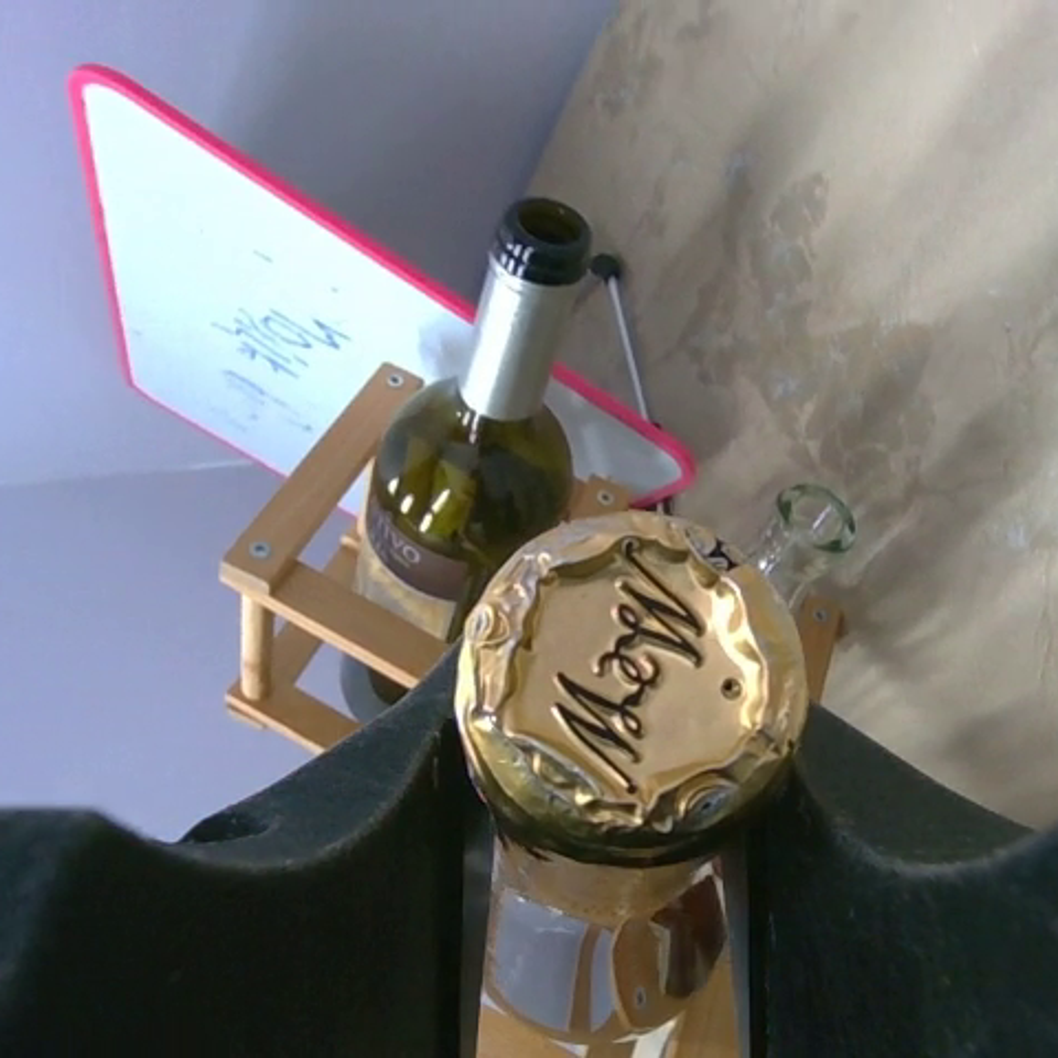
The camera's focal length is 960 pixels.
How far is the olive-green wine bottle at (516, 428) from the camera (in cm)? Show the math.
Physical size ≈ 5.5 cm
Edge pixels: (433, 383), (570, 458)
Size in pixels = √((570 − 433)² + (458 − 383)²) = 156 px
Distance from the camera = focal length × physical size / size in pixels = 960 × 5.5 / 156 = 33.8 cm
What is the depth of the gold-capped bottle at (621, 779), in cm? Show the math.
Physical size ≈ 2.9 cm
Edge pixels: (474, 779), (779, 779)
Size in pixels = 779 − 474 = 305 px
Distance from the camera = focal length × physical size / size in pixels = 960 × 2.9 / 305 = 9.1 cm
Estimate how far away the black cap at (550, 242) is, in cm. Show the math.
Physical size ≈ 2.6 cm
Edge pixels: (499, 230), (587, 252)
Size in pixels = √((587 − 499)² + (252 − 230)²) = 91 px
Distance from the camera = focal length × physical size / size in pixels = 960 × 2.6 / 91 = 27.4 cm
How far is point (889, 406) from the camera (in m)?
0.371
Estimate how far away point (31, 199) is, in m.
0.533
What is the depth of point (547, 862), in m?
0.098
